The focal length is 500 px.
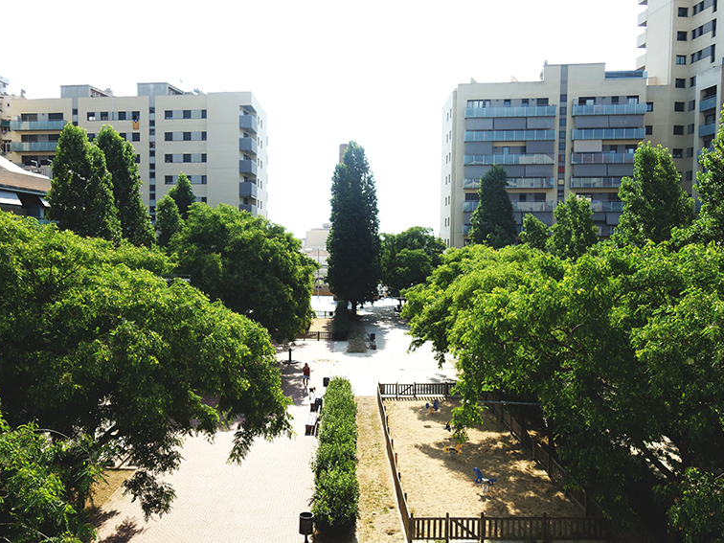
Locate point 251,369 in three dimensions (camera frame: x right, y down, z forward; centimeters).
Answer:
(-303, 268, 1355)

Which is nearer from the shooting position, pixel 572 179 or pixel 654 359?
pixel 654 359

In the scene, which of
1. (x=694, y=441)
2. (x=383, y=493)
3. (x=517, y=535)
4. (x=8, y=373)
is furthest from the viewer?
(x=383, y=493)

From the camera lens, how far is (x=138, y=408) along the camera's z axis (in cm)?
1004

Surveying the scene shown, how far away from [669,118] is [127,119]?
219ft

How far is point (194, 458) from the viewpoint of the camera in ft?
65.9

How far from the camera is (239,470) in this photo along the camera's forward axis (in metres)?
18.8

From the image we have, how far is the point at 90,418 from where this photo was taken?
35.6 feet

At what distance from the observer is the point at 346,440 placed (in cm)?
1832

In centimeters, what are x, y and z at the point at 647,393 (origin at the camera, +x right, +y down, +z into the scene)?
(630, 268, 1111)

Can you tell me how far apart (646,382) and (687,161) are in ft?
195

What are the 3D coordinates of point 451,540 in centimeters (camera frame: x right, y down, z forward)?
(259, 781, 1449)

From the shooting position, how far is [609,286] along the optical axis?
13099 mm

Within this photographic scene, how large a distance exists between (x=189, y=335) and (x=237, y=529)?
21.7ft

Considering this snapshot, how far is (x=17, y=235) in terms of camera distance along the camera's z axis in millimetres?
10656

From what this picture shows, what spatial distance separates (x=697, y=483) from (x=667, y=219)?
17.1 metres

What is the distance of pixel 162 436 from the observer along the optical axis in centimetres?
1160

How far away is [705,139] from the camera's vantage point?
57.3m

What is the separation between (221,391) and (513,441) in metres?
15.4

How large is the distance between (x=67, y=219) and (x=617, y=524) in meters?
28.4

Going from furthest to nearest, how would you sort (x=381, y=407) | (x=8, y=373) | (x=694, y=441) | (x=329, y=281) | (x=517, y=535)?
(x=329, y=281), (x=381, y=407), (x=517, y=535), (x=694, y=441), (x=8, y=373)

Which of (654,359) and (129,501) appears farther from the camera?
(129,501)

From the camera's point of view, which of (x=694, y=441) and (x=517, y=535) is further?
(x=517, y=535)
